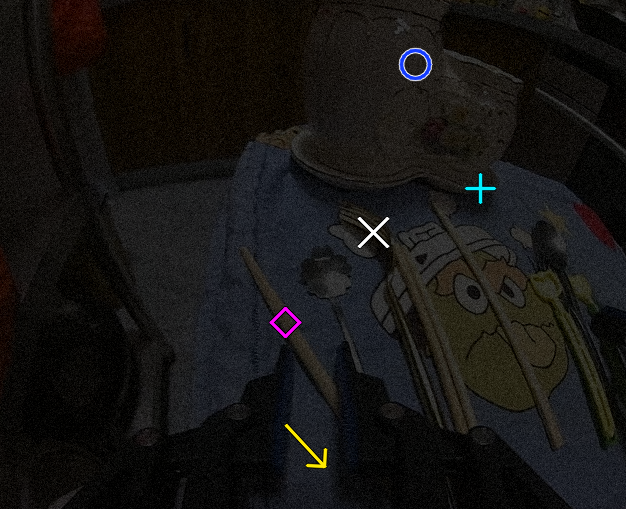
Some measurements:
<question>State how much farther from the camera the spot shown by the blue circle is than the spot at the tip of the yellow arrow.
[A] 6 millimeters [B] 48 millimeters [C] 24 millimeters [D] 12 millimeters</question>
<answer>[B] 48 millimeters</answer>
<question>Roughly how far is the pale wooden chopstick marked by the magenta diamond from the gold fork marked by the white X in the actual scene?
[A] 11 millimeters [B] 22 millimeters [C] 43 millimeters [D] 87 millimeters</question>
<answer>[D] 87 millimeters</answer>
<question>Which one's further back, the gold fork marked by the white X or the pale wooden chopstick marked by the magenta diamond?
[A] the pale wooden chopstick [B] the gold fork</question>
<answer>[B] the gold fork</answer>
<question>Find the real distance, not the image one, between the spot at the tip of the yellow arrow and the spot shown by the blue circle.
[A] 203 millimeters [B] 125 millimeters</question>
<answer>[A] 203 millimeters</answer>
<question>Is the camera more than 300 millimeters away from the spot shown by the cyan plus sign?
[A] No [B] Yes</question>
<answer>[A] No</answer>
